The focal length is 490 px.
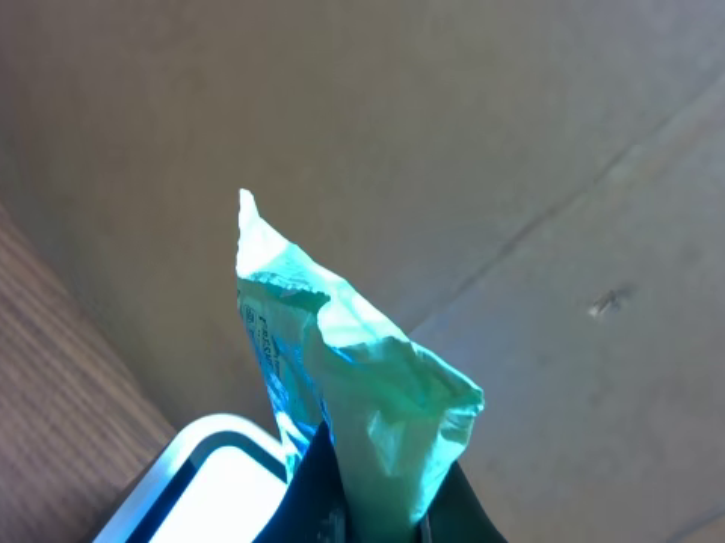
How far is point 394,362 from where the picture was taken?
0.07 metres

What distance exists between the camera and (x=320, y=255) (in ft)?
0.81

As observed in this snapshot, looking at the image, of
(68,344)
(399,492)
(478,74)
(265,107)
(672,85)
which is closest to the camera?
(399,492)

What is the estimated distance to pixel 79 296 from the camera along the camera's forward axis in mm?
303

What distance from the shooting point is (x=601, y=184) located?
19.2 centimetres

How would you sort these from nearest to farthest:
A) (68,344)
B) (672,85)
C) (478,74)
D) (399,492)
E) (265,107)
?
1. (399,492)
2. (672,85)
3. (478,74)
4. (265,107)
5. (68,344)

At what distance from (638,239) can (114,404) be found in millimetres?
270

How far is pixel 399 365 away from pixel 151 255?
0.26 m

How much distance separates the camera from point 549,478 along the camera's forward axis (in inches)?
8.53

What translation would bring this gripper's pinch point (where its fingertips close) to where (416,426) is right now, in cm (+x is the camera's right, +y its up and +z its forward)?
(0.1, 1.4, -2.9)

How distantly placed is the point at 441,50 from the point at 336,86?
5.3 cm

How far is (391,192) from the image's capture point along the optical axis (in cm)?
22.8

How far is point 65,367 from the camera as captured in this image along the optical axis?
0.27 m

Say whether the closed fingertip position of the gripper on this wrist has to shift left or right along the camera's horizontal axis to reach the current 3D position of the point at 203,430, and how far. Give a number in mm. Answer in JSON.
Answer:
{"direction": "left", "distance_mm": 65}

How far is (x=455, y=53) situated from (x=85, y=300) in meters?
0.25

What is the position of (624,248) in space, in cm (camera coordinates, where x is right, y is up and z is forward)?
(10.7, 1.0, 19.2)

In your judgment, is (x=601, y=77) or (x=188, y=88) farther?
(x=188, y=88)

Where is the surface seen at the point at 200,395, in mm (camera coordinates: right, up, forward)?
(-92, -71, 286)

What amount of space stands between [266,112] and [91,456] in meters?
0.19

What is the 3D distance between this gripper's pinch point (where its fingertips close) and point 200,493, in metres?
0.11

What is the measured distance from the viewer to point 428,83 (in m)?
0.21

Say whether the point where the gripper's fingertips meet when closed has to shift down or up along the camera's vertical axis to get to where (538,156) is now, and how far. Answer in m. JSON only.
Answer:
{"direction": "up", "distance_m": 0.083}

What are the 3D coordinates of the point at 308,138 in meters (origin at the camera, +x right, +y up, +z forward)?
(-0.026, 0.065, 0.242)

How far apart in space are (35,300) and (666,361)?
317 mm

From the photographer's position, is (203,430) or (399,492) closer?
(399,492)

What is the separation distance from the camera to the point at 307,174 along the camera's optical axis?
9.63 inches

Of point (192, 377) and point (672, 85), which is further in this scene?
point (192, 377)
